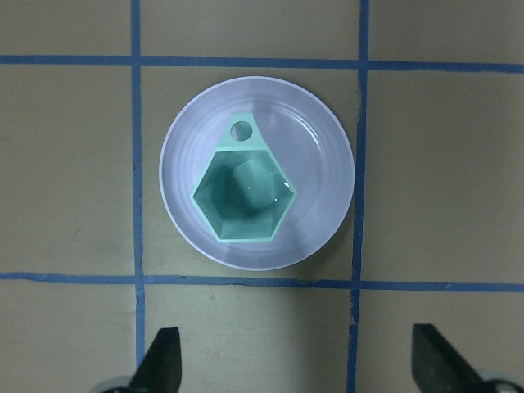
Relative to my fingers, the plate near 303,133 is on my right.
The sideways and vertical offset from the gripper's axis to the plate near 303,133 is 2.7 cm to the right and 9.8 cm up.
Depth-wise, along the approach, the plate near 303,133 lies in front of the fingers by 26.0 cm.
